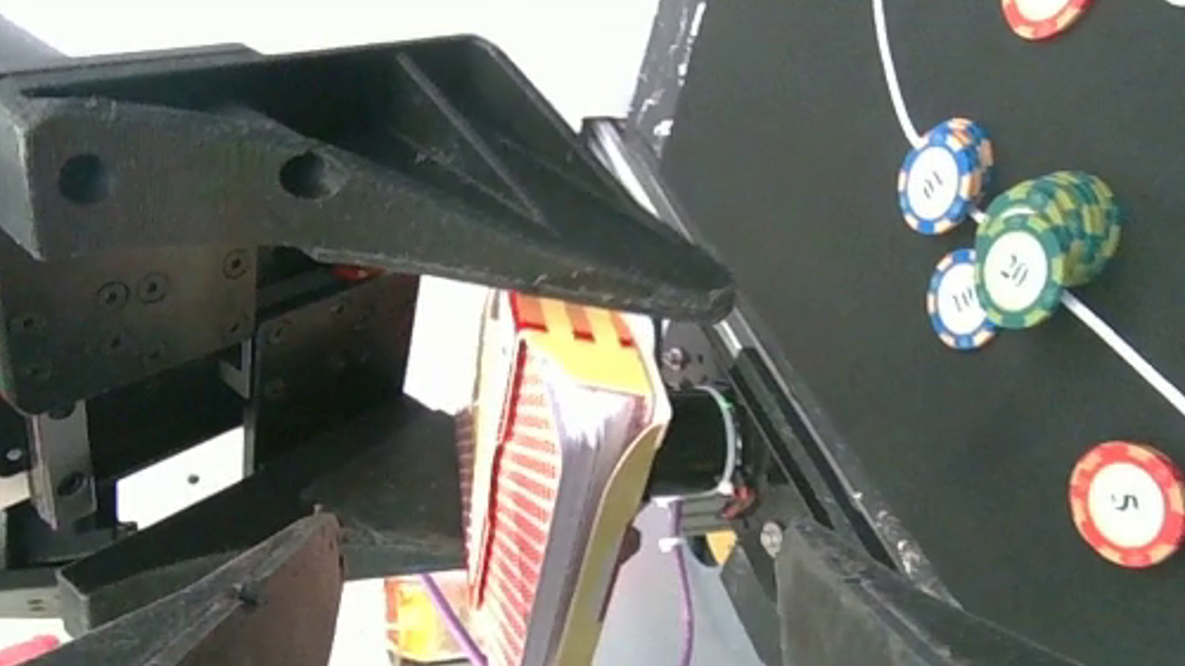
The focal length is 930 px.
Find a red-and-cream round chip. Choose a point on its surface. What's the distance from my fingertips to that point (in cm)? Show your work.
Where the fingertips would meet: at (555, 536), depth ≈ 14.9 cm
Red-and-cream round chip: at (1129, 496), depth ≈ 29.9 cm
Forward = object depth - fingertip depth = 29.9 - 14.9 = 15.0 cm
Right of the fingertips ≈ 18.5 cm
Down from the fingertips ≈ 0.8 cm
Total distance = √(forward² + right² + down²) = √(15.0² + 18.5² + 0.8²) = 23.8 cm
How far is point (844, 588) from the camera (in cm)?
11.2
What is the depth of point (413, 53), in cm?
18.4
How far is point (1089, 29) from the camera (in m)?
0.313
